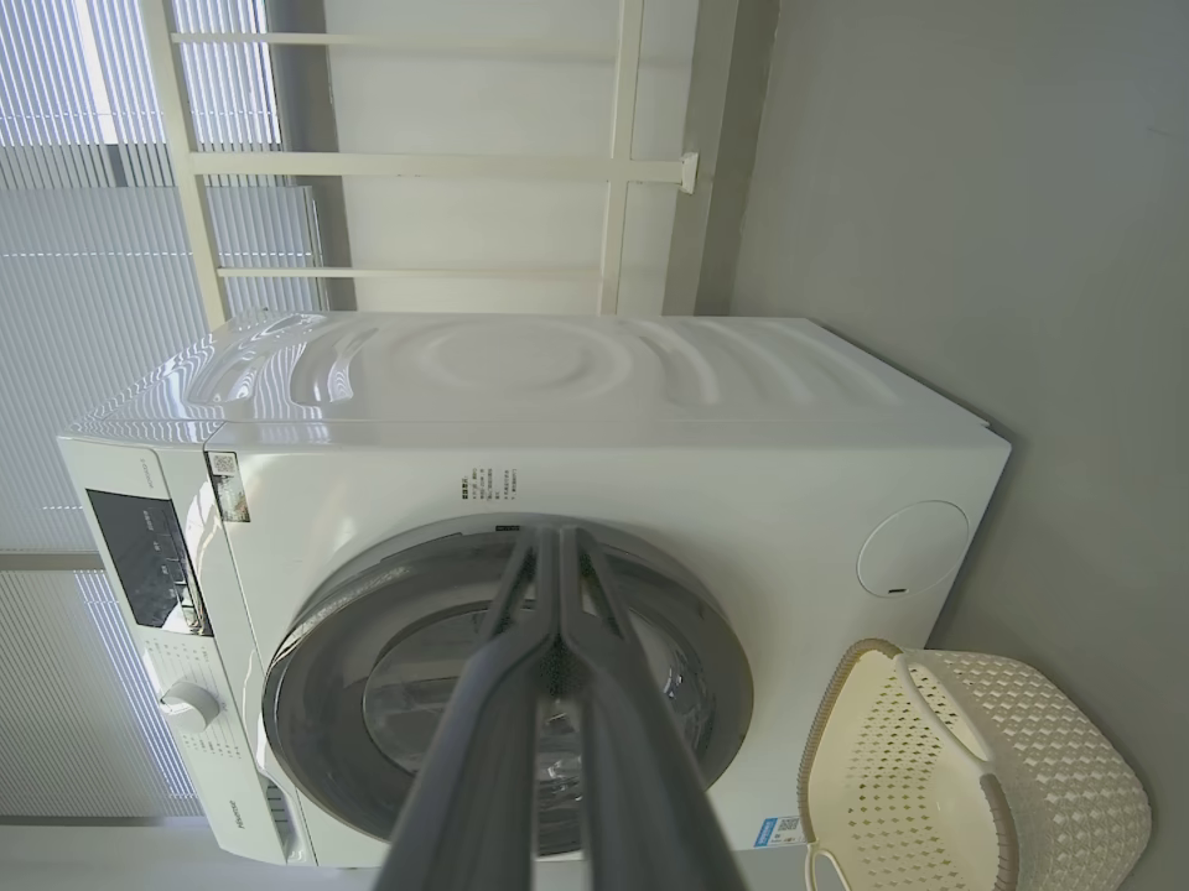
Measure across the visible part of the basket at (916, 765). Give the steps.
Real size ≈ 27.5 cm
Edges: (801, 765), (1127, 765)
Size in pixels = 1127 - 801 = 326 px
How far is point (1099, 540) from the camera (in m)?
0.449
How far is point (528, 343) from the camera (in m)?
0.673
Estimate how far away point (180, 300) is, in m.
1.282
